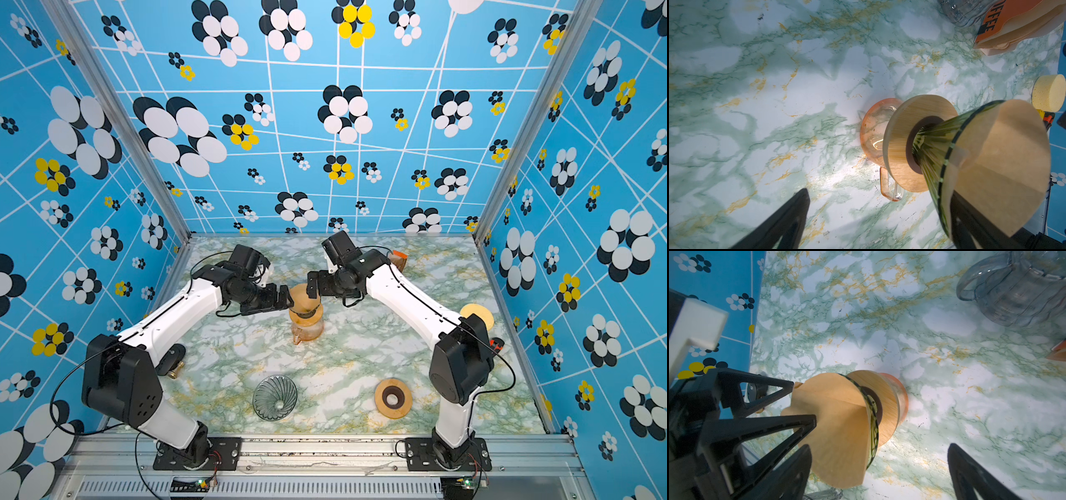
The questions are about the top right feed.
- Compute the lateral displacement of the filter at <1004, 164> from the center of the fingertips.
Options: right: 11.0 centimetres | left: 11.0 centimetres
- right: 11.0 centimetres
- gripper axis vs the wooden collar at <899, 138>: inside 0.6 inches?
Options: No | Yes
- No
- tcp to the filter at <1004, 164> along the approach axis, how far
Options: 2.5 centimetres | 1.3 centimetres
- 2.5 centimetres
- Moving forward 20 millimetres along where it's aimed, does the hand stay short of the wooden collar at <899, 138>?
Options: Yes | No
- Yes
